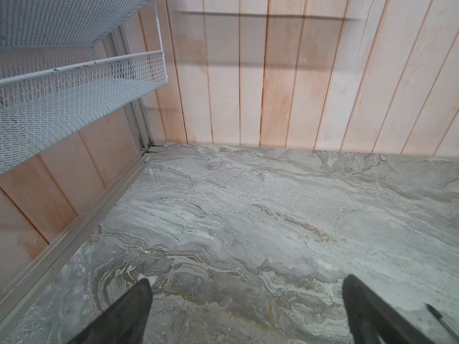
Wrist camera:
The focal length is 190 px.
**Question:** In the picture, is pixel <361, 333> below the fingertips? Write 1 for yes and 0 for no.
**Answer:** 1.

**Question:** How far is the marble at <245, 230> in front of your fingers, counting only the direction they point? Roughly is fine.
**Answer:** Still 14cm.

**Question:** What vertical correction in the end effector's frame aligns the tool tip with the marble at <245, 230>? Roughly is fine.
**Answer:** You'd move 9cm down.

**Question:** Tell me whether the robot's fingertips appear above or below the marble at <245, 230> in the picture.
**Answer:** The robot's fingertips appear below the marble at <245, 230> in the picture.

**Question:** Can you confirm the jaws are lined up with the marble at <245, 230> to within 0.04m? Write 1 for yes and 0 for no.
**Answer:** 0

